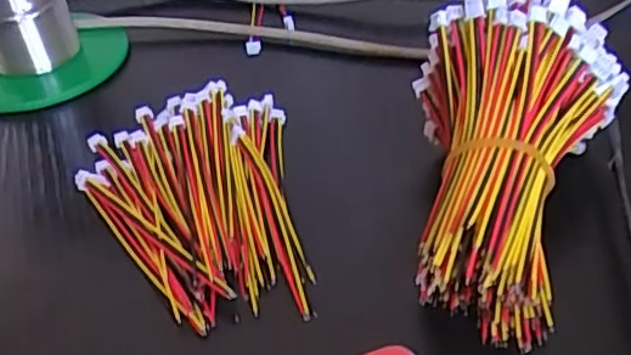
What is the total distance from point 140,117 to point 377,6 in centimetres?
10.7

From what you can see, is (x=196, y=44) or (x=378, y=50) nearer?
(x=378, y=50)

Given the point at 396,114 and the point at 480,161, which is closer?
the point at 480,161

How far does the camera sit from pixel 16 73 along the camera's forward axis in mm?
273

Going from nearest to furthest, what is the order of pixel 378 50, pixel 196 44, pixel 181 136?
pixel 181 136
pixel 378 50
pixel 196 44

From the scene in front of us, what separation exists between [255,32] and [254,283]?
126mm

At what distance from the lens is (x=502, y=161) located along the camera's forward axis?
0.175 metres

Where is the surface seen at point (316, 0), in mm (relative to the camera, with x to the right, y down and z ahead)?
(1, -71, 293)

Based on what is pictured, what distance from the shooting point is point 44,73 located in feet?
0.902

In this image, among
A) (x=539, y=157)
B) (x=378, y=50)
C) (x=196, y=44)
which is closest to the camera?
(x=539, y=157)

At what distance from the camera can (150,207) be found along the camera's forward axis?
0.211 m

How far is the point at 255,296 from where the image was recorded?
18.5 centimetres

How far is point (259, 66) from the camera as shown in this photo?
28.8cm

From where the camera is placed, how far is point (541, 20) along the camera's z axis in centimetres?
18.4

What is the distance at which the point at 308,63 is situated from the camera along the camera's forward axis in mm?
282

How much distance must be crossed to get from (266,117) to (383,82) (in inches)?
2.46

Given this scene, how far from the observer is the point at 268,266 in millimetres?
189

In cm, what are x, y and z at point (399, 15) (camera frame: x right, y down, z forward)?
(3.4, -6.5, 29.1)

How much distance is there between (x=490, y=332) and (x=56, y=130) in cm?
18.6

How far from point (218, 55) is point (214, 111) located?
0.203 feet

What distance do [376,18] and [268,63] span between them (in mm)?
49

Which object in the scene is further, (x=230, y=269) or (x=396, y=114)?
(x=396, y=114)

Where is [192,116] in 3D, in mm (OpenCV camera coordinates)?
(-39, -20, 234)
